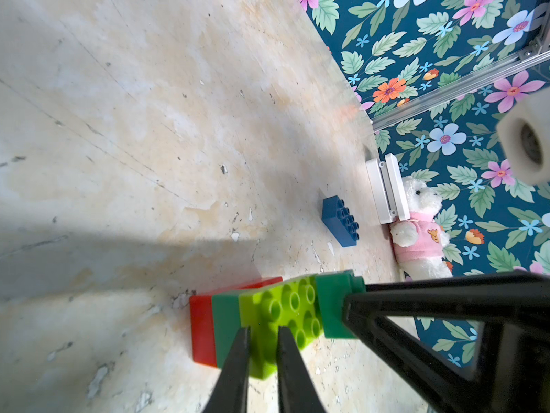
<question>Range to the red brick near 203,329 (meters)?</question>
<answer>The depth is 0.108 m.</answer>
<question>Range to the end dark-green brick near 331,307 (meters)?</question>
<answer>The depth is 0.117 m.</answer>
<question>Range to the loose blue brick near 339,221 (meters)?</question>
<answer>The depth is 0.255 m.</answer>
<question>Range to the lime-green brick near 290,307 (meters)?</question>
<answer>The depth is 0.097 m.</answer>
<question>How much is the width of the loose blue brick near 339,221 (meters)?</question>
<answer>That'd be about 0.033 m.</answer>
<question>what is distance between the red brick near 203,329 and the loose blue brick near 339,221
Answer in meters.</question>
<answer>approx 0.189 m</answer>
